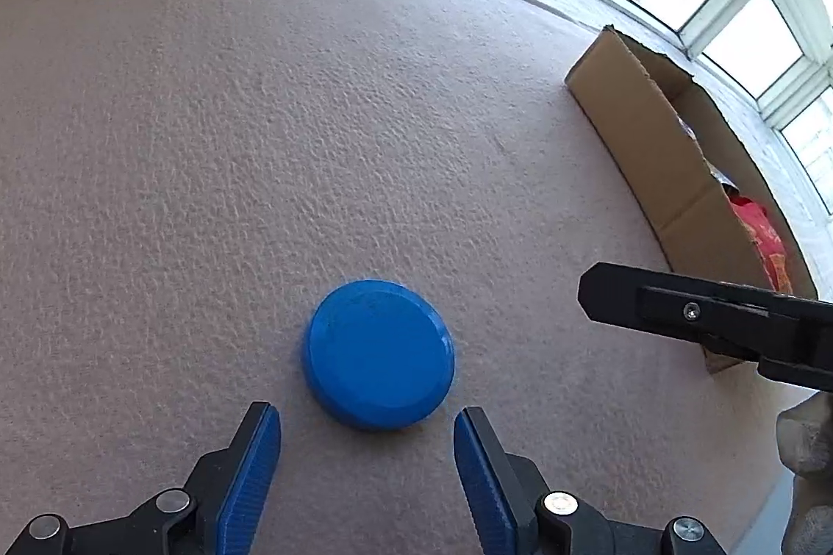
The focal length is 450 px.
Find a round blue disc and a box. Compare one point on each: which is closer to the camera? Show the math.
Round blue disc: pixel (378, 351), depth ≈ 14.0 cm
Box: pixel (659, 154), depth ≈ 24.6 cm
Comparison: 14.0 < 24.6
Answer: round blue disc
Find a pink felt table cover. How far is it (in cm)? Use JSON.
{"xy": [70, 176], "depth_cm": 14.2}
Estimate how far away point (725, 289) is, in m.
0.095
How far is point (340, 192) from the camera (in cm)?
18.2
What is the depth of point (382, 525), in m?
0.128
